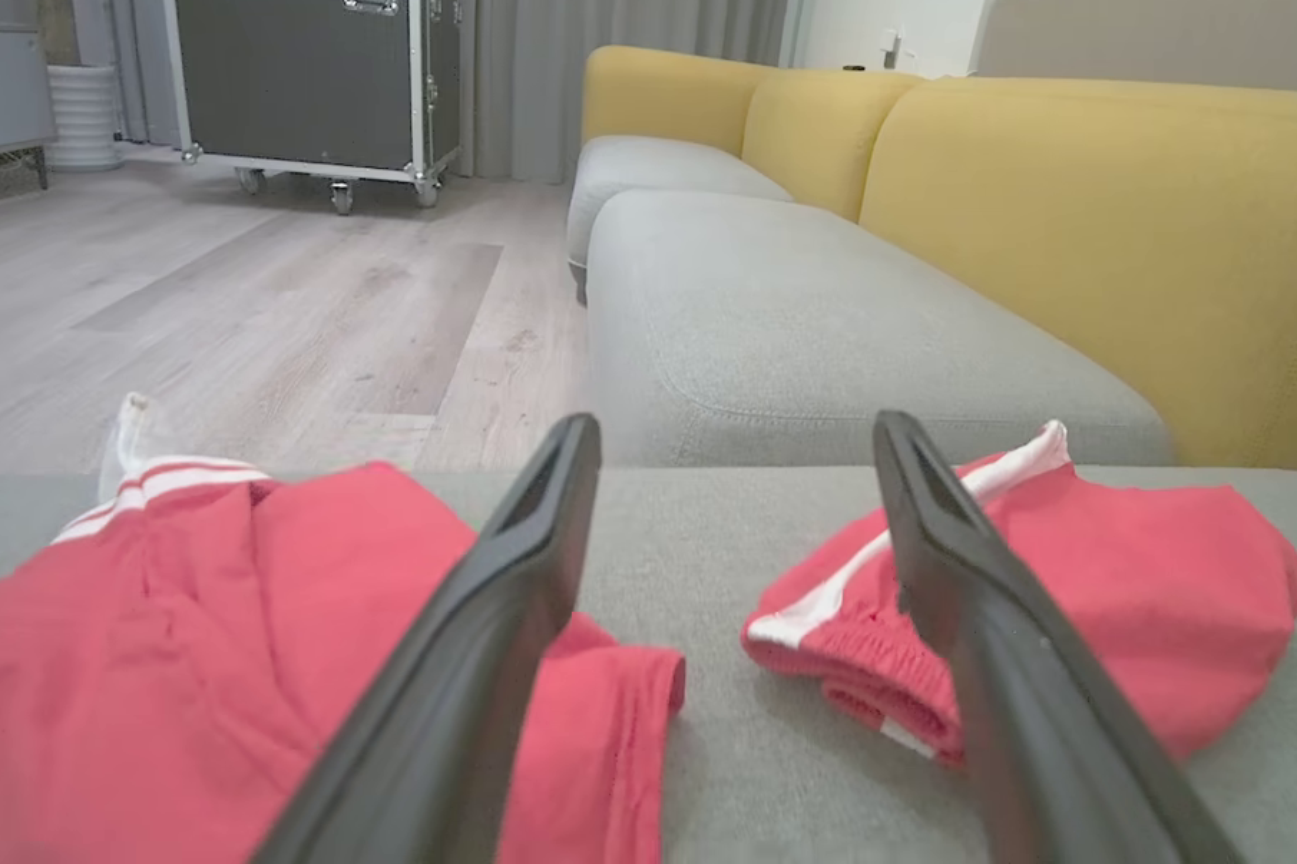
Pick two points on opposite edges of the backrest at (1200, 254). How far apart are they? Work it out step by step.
True span: about 42.8 cm
Endpoints: (1177, 448), (1221, 87)
Apparent span = sqrt((1221 - 1177)^2 + (448 - 87)^2) = 364 px
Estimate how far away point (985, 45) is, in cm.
175.2
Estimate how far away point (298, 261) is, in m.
1.794
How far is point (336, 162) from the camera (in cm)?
221.6
